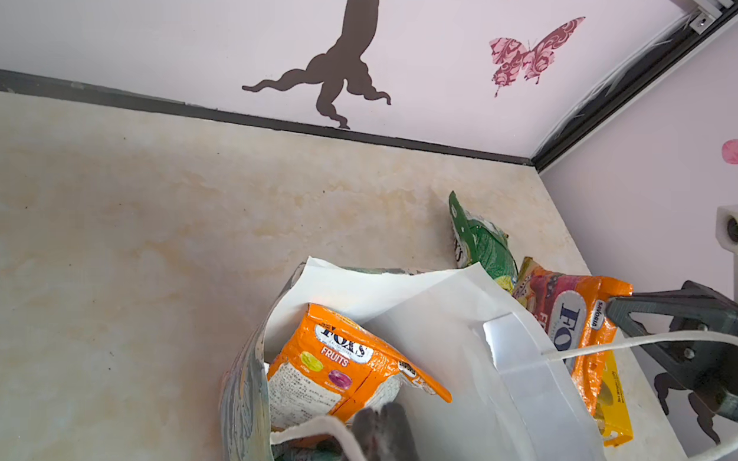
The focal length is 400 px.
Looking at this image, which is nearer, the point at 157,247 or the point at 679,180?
the point at 157,247

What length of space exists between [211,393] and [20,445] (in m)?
0.138

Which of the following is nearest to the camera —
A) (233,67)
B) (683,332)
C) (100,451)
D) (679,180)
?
(683,332)

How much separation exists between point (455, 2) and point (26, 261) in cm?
58.6

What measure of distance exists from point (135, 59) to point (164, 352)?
1.095 feet

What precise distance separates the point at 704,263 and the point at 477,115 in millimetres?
489

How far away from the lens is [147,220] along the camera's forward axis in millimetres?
437

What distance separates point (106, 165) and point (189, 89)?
15.8cm

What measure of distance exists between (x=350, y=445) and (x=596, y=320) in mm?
321

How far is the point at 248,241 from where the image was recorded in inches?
19.13

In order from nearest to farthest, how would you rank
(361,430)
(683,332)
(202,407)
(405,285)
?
(361,430), (405,285), (683,332), (202,407)

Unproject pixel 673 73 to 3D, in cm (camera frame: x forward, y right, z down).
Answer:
(74.7, 59.8, -28.9)

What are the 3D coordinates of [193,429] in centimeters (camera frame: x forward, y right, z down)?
(37.3, -16.0, 16.8)

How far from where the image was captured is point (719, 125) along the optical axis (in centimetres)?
69.5

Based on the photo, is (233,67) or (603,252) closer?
(233,67)

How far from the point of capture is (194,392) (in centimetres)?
38.7

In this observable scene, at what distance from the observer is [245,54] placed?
52.6cm

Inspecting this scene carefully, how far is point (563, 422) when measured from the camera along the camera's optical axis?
0.233 m

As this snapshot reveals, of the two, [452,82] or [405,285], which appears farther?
[452,82]

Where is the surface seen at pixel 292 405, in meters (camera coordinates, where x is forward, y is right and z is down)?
(0.296, -0.055, 0.118)

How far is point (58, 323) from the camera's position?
14.20 inches

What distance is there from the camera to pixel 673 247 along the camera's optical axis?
29.86 inches

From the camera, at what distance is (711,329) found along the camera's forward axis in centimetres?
30.0
